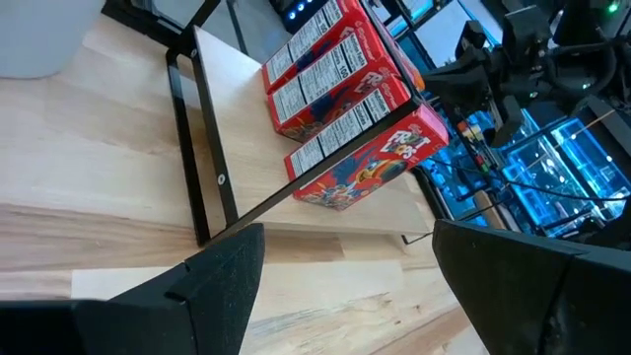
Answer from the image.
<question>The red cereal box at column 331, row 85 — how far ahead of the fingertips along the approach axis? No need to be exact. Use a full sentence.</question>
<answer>The forward offset of the red cereal box at column 331, row 85 from the gripper's fingertips along the approach axis is 17 centimetres.</answer>
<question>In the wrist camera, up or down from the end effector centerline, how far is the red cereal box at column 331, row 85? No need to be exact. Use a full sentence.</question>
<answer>According to the wrist camera, the red cereal box at column 331, row 85 sits relative to the claw's center line at 4 centimetres up.</answer>
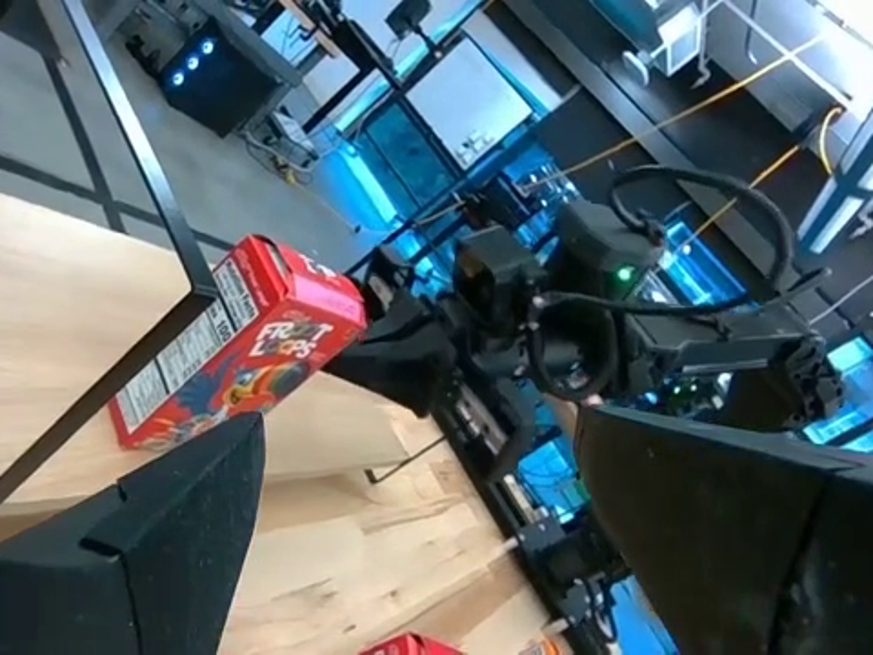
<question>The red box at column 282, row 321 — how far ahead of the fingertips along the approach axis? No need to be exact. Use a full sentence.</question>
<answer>The forward offset of the red box at column 282, row 321 from the gripper's fingertips along the approach axis is 15 centimetres.</answer>
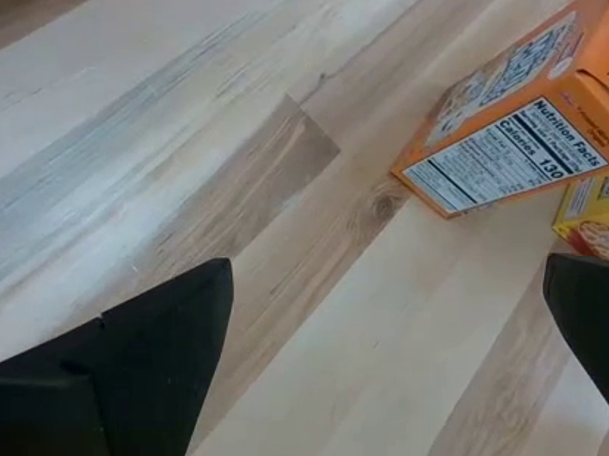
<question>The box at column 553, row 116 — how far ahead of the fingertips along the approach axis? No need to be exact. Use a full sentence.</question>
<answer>The forward offset of the box at column 553, row 116 from the gripper's fingertips along the approach axis is 7 centimetres.</answer>
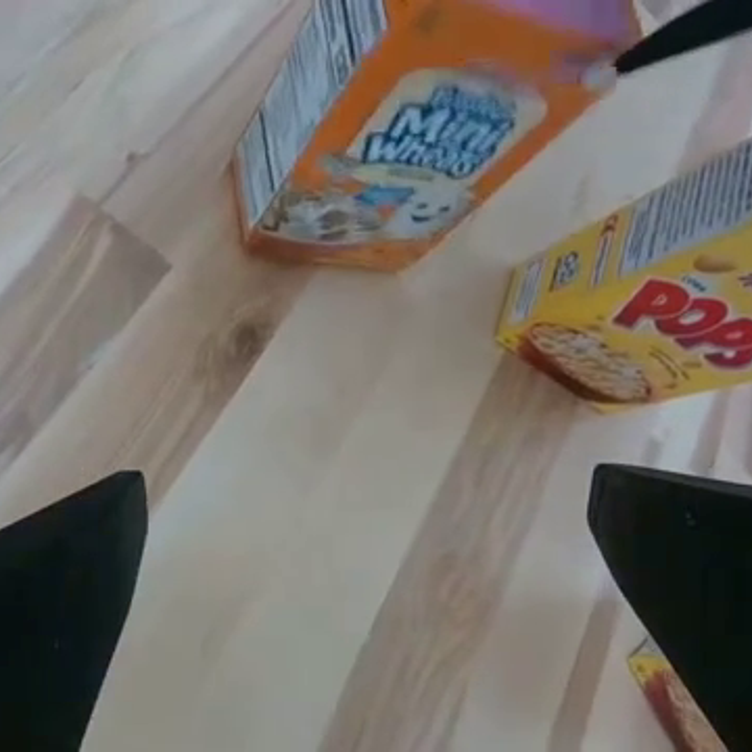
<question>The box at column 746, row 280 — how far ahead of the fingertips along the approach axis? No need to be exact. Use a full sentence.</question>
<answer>The forward offset of the box at column 746, row 280 from the gripper's fingertips along the approach axis is 11 centimetres.</answer>
